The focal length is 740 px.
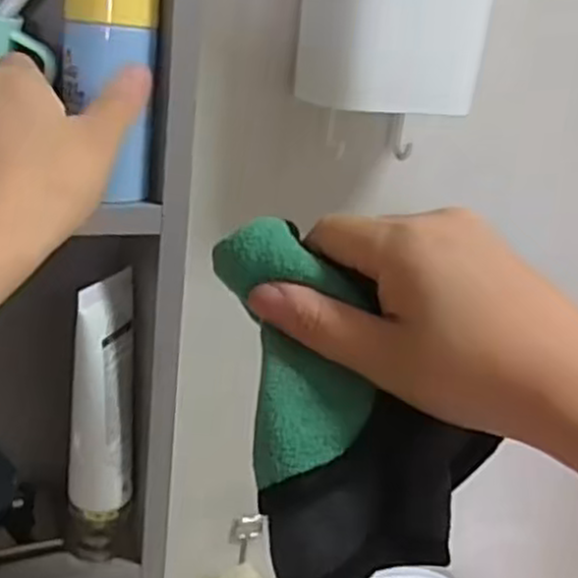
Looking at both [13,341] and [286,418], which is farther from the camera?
[13,341]

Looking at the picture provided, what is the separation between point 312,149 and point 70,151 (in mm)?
298

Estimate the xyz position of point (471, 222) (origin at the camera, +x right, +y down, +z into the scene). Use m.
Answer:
(0.067, -0.025, 0.275)

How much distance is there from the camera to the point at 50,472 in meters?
0.51

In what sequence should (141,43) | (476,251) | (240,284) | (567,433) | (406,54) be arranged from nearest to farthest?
1. (567,433)
2. (476,251)
3. (240,284)
4. (141,43)
5. (406,54)

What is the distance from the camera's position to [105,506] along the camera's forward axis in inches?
18.00

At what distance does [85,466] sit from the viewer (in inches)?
17.55

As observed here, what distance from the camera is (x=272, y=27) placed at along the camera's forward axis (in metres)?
0.54

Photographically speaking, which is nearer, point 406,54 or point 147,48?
point 147,48

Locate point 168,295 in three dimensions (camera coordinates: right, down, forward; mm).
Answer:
(-67, 3, 408)

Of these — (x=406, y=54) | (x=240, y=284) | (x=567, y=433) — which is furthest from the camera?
(x=406, y=54)

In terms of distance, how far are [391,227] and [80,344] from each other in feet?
0.70

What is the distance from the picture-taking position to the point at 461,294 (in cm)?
25.2

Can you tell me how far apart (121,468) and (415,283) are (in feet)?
0.86

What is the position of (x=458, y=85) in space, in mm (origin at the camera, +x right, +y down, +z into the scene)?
(113, -136, 495)

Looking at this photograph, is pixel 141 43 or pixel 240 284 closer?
pixel 240 284

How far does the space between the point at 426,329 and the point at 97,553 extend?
0.31m

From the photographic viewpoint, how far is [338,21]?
0.47 metres

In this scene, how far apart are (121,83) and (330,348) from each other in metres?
0.17

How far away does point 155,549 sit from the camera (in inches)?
18.23

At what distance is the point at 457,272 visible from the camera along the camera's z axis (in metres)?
0.26

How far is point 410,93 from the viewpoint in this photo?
48.3 centimetres

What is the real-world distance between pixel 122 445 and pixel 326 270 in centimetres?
22.0
